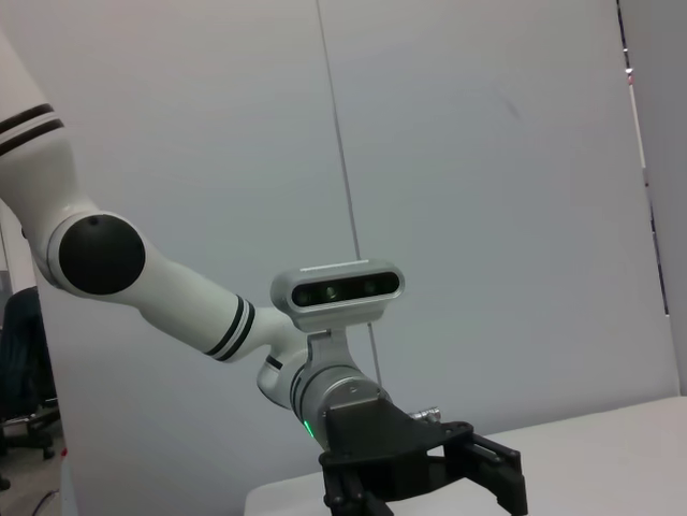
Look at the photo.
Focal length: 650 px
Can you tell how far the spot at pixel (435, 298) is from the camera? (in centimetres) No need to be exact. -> Somewhere near 88 centimetres.
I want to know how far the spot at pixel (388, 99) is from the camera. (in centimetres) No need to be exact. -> Maybe 86 centimetres.
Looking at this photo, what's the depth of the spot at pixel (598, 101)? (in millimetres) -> Maybe 878 millimetres.
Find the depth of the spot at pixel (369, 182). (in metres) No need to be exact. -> About 0.86 metres.
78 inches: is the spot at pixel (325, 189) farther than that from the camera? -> No.
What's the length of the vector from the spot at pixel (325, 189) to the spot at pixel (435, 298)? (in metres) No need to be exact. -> 0.21 metres
